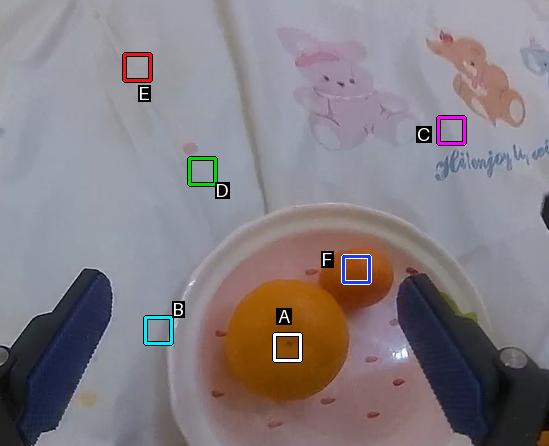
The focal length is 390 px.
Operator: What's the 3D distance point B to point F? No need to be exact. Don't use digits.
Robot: Twelve centimetres
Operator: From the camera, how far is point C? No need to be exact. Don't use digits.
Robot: Thirty-two centimetres
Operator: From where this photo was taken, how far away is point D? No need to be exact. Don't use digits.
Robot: Twenty-six centimetres
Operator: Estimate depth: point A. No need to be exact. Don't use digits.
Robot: Eighteen centimetres
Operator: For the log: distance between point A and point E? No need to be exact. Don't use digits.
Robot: Twenty-five centimetres
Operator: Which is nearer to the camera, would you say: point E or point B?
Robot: Point B
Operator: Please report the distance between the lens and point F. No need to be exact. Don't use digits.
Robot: Twenty-two centimetres
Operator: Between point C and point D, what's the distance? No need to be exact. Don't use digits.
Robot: Twenty-two centimetres
